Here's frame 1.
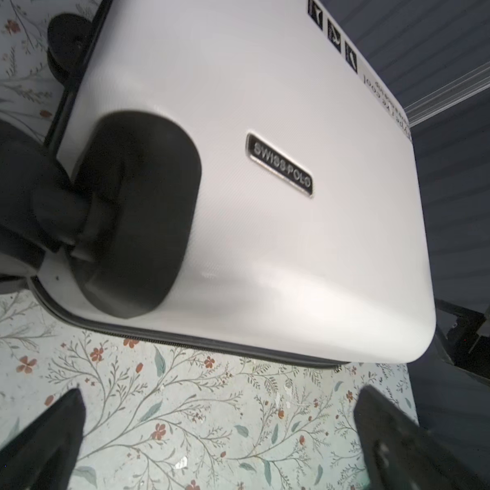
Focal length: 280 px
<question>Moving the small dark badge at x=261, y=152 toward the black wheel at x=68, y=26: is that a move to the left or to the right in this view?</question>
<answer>left</answer>
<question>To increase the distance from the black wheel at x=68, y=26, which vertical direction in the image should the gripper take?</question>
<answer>down</answer>
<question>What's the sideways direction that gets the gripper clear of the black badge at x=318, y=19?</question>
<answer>left</answer>
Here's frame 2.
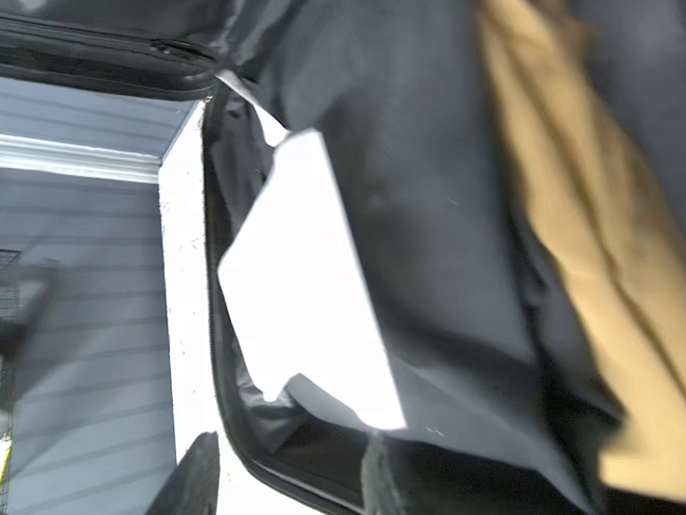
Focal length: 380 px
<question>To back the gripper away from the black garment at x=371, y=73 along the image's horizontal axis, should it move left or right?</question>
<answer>left</answer>
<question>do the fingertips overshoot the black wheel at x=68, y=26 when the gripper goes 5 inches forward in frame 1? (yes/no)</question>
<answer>no</answer>
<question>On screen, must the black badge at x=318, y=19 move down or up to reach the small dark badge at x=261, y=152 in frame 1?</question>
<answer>down</answer>
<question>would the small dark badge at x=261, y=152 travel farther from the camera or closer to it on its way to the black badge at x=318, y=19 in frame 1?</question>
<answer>farther</answer>
